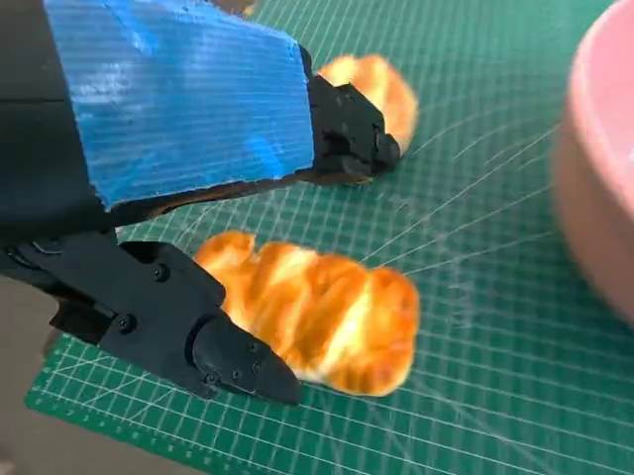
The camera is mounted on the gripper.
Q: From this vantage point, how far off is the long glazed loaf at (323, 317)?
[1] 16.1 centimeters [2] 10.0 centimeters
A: [1] 16.1 centimeters
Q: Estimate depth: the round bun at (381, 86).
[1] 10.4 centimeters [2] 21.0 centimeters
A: [2] 21.0 centimeters
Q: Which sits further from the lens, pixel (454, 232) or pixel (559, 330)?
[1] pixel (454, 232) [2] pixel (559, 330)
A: [1] pixel (454, 232)
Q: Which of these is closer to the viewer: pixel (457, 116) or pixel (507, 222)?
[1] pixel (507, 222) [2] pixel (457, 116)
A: [1] pixel (507, 222)
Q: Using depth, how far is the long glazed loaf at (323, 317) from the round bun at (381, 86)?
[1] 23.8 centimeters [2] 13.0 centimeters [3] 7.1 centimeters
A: [2] 13.0 centimeters
